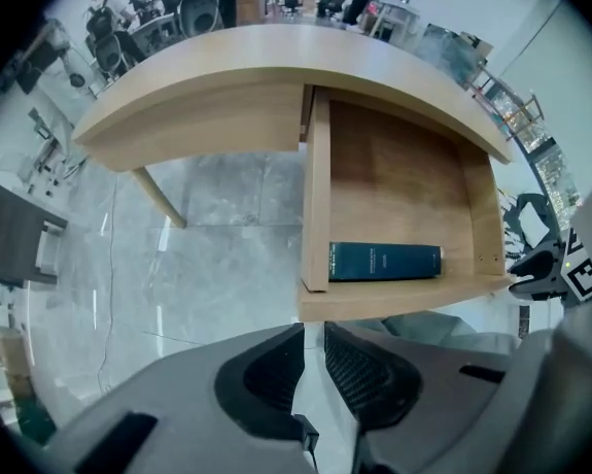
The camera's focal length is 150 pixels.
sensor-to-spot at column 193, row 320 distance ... 425 mm
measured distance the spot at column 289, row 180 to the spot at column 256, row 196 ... 137 mm
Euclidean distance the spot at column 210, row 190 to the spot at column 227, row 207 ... 114 mm
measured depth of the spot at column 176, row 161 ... 612 mm
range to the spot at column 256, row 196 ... 557 mm
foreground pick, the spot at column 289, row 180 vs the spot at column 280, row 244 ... the spot at column 280, row 244
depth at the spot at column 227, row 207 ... 540 mm
